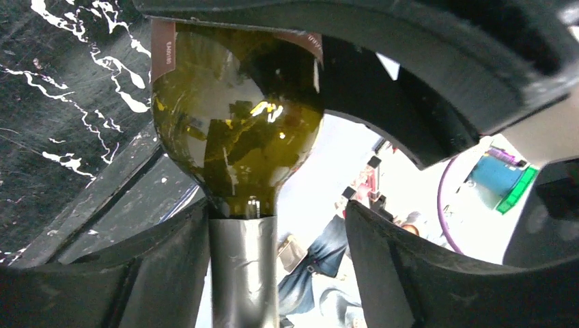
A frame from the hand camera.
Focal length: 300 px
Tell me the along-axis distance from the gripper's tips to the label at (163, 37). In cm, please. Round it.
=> roughly 2 centimeters
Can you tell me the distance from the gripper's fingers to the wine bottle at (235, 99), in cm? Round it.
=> roughly 7 centimeters
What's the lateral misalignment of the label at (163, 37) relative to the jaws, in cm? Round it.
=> 4 centimeters left
